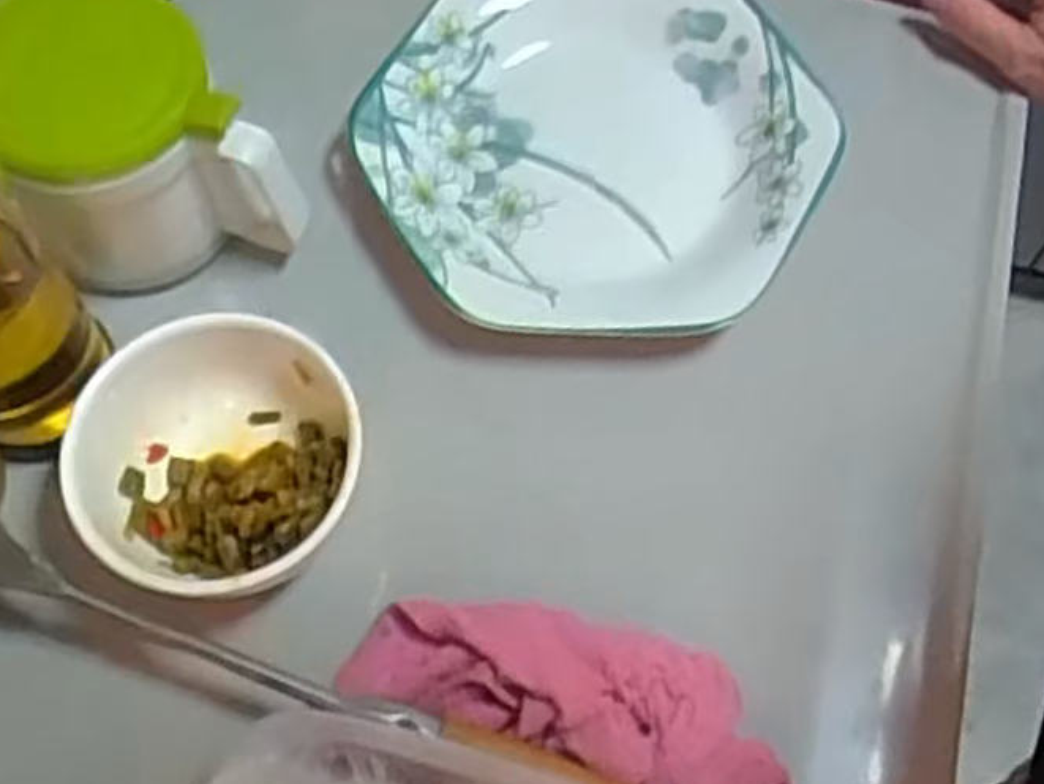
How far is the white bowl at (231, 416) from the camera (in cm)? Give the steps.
Edges: (59, 456), (362, 456)
Physical size ≈ 11.8 cm
Apparent size = 362 - 59 = 303 px
Focal length ≈ 1240 px
Depth = focal length * physical size / apparent size = 1240 * 11.8 / 303 = 48.3 cm
